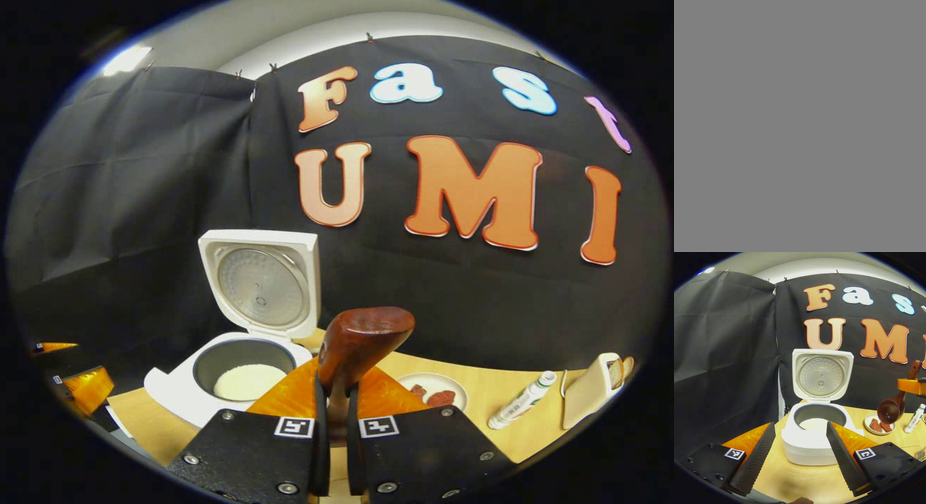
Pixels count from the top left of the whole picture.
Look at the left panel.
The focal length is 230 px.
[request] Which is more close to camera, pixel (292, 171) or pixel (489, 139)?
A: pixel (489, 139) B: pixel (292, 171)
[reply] A
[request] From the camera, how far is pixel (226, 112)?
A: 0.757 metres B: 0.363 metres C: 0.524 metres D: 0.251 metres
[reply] A
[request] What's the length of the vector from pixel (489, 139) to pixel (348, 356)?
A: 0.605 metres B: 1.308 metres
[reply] A
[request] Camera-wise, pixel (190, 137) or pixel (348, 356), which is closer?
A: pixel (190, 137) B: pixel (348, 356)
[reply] B
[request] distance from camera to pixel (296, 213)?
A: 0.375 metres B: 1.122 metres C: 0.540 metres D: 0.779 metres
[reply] D
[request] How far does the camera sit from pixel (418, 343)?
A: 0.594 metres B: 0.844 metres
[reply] A
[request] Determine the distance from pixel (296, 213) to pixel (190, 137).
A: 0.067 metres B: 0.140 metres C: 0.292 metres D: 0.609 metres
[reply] D
